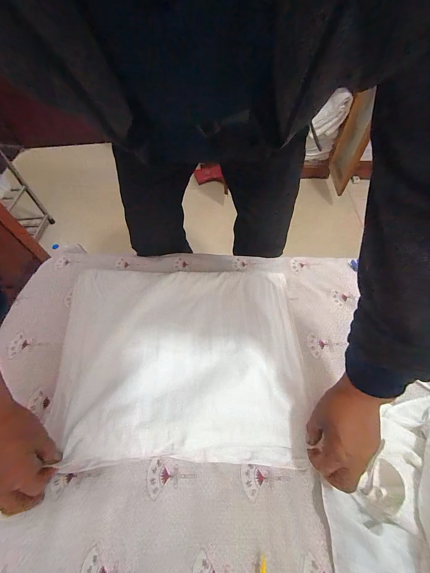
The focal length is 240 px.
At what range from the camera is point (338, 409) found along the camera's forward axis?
1.092ft

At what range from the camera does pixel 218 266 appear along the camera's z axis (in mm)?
615

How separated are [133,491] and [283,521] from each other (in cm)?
23.2

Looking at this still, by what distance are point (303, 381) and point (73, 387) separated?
0.41 meters

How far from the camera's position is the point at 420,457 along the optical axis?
0.36 m

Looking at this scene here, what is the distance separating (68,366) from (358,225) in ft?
4.91

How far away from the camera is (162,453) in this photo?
38.1cm

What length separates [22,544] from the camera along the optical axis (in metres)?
0.35

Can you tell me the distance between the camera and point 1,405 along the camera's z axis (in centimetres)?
30.9

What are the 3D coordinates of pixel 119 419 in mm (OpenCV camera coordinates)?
(-161, 225, 410)

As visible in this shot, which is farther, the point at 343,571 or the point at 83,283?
the point at 83,283

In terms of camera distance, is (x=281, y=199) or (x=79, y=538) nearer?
(x=79, y=538)

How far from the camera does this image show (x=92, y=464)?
38.9cm

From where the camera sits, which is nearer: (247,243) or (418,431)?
(418,431)

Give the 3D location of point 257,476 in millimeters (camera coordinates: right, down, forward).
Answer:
(67, 304, 388)

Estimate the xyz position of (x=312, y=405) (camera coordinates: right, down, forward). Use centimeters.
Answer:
(17.1, 20.9, 42.5)

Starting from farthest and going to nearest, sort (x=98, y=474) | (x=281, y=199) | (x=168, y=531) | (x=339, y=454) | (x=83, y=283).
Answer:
1. (x=281, y=199)
2. (x=83, y=283)
3. (x=98, y=474)
4. (x=168, y=531)
5. (x=339, y=454)

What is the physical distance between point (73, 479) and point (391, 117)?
1.994 ft

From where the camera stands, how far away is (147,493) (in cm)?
37.5

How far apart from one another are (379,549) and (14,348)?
0.68 meters

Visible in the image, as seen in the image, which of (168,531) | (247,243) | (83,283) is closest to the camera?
(168,531)

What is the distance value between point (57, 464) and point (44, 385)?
150 mm

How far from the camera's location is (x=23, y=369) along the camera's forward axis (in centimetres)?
45.9
